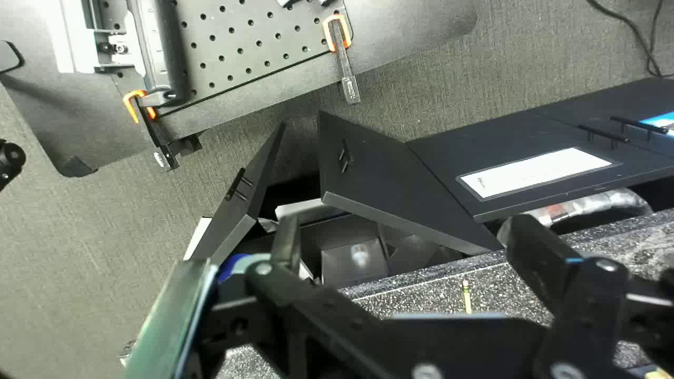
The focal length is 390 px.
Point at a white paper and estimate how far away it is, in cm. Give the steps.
Position in the image: (532, 171)
Opposite edges: (470, 188), (593, 155)
Size in the image = √((593 - 470)² + (188 - 155)²) = 127 px
Real size ≈ 26.9 cm
Distance = focal length · real size / size in the image = 390 · 26.9 / 127 = 82.6 cm
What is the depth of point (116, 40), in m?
0.463
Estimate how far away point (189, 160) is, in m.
1.407
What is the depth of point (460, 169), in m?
0.961
